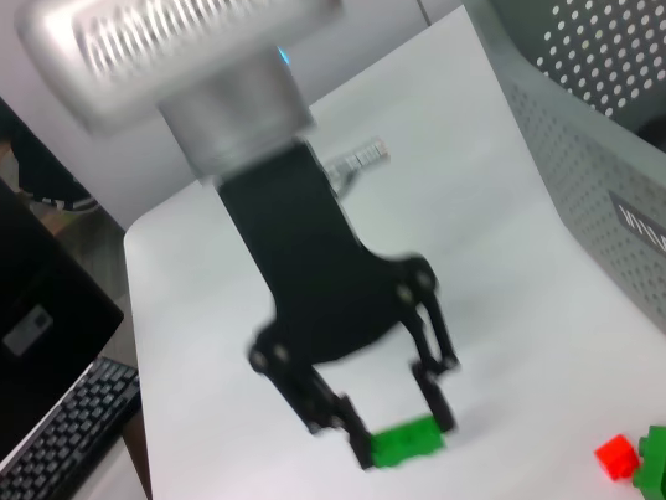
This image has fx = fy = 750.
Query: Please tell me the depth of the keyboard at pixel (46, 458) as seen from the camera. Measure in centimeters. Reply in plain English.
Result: Looks like 85.6cm.
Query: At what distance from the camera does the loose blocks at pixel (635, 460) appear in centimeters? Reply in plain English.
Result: Roughly 34.4cm.
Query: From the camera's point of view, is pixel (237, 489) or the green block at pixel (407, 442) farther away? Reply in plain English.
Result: The farther one is pixel (237, 489).
